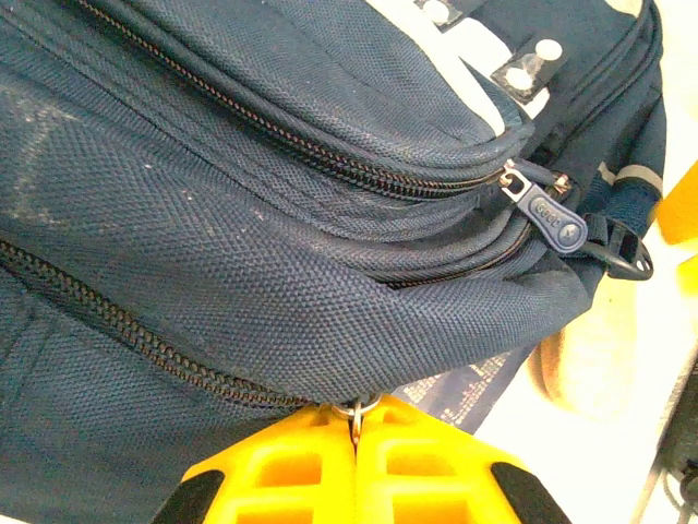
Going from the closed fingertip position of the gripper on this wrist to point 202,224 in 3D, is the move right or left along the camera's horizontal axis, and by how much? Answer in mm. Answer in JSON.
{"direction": "left", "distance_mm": 26}

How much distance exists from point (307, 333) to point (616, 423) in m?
0.30

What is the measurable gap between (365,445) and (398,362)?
0.057ft

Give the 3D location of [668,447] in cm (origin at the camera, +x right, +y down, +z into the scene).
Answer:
(22.0, 12.9, 29.3)

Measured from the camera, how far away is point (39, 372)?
0.09 meters

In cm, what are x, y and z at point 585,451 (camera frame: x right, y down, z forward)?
(15.2, 12.4, 27.5)

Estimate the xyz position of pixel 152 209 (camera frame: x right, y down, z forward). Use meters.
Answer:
(-0.032, -0.008, 0.070)

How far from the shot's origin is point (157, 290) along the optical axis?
0.07 m

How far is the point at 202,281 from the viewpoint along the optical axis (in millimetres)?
72

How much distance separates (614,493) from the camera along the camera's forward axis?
270mm

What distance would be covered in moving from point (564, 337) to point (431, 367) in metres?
0.22

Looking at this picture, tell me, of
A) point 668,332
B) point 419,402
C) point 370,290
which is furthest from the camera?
point 668,332

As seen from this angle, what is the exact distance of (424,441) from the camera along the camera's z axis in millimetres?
71

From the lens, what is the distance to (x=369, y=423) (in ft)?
0.26

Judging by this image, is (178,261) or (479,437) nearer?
(178,261)

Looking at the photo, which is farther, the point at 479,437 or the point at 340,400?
the point at 479,437

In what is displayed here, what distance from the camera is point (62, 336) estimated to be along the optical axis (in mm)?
84

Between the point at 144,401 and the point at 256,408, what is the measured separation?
0.074 feet

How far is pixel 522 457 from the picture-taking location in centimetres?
26.1

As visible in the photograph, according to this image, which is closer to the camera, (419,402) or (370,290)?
(370,290)

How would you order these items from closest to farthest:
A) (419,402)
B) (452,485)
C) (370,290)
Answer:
(452,485) < (370,290) < (419,402)

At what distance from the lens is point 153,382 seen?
3.32 inches

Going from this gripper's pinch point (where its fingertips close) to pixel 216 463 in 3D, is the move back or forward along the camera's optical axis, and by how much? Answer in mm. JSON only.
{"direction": "back", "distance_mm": 28}

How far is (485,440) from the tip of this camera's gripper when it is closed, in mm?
198

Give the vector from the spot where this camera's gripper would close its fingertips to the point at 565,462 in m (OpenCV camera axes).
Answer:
(0.134, 0.093, 0.175)

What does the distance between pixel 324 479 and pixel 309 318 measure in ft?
0.08
